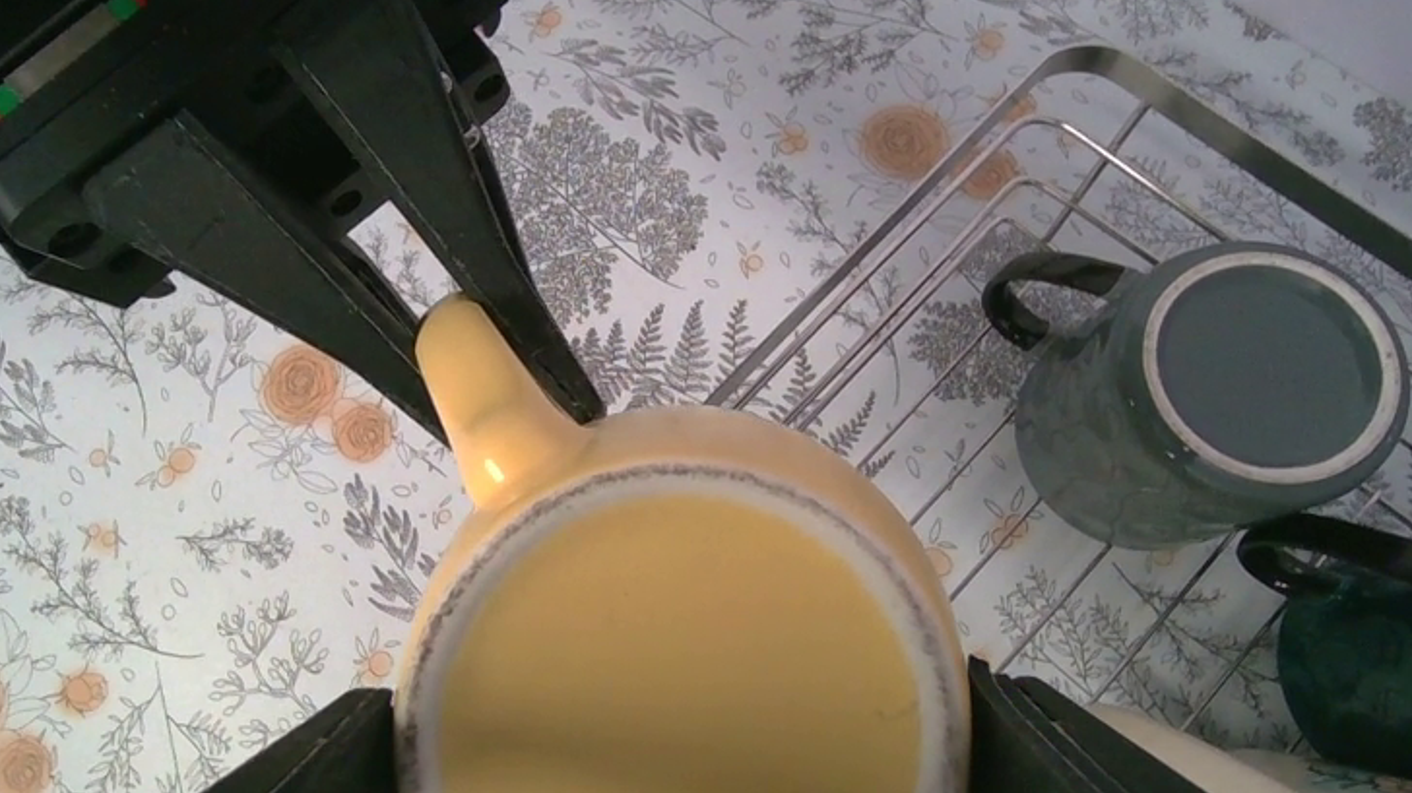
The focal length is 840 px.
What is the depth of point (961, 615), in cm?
33.9
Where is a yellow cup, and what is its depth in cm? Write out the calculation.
Location: (683, 714)
Endpoints: (425, 595), (943, 595)
Apparent span = 943 - 425 = 518 px
True span: about 5.2 cm
Depth = focal length * true span / apparent span = 840 * 5.2 / 518 = 8.4 cm
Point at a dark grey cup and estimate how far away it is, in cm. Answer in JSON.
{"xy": [1209, 413], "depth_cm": 23.9}
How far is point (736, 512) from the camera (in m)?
0.082
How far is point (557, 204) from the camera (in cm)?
40.1
